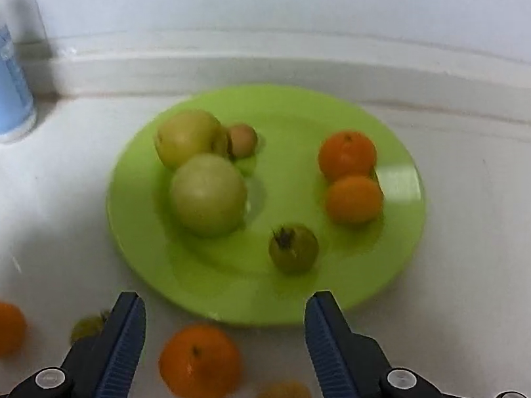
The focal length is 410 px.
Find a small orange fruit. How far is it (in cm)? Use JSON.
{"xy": [356, 198], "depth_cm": 24.5}
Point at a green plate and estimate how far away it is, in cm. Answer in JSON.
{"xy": [228, 278], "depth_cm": 23.3}
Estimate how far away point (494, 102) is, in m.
0.33
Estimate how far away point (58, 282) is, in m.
0.25
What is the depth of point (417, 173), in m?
0.27
